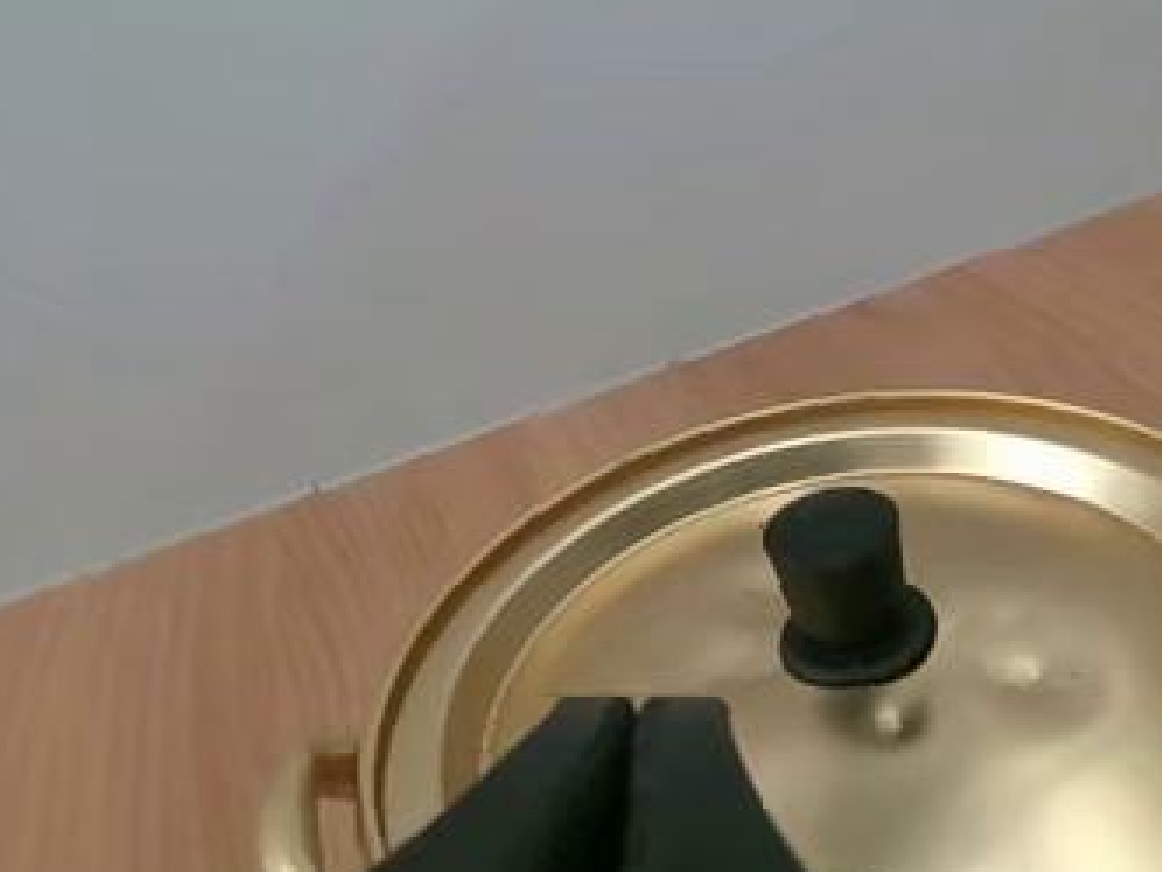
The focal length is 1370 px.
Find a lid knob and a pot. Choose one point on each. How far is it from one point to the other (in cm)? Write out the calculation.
Lid knob: pixel (859, 625), depth ~ 21.8 cm
Pot: pixel (1086, 712), depth ~ 20.9 cm
Difference across the image ~ 3.7 cm
Depth difference = 21.8 - 20.9 = 0.9 cm
Total distance = sqrt(difference across the image**2 + depth difference**2) = sqrt(3.7**2 + 0.9**2) = 3.8 cm
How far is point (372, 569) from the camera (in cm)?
42.8
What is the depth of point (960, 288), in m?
0.518
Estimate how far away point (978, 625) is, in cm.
22.9
